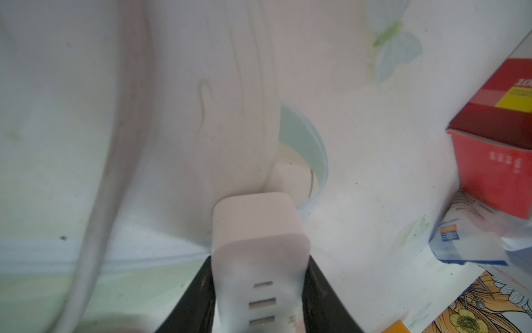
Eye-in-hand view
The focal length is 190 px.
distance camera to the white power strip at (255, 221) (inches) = 3.0
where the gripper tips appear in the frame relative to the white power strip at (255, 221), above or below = below
